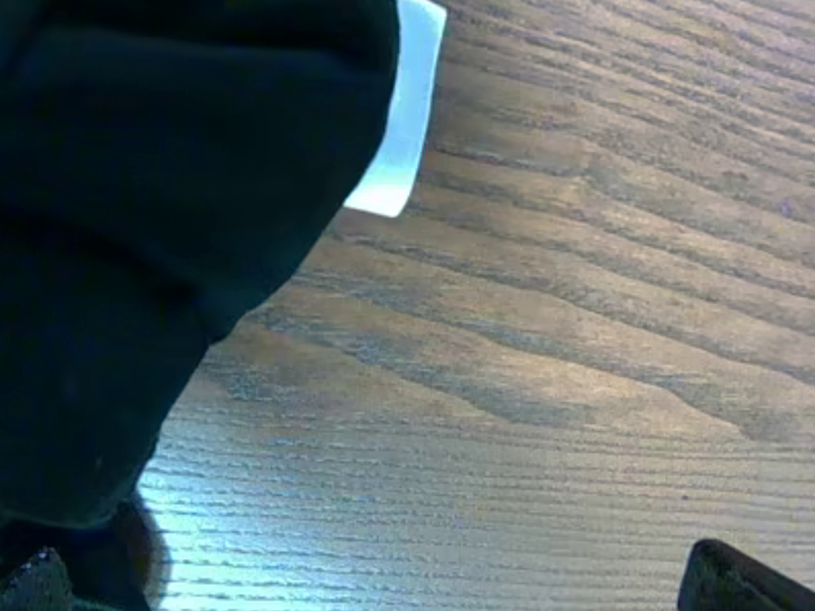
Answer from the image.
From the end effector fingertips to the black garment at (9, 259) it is 3 in.
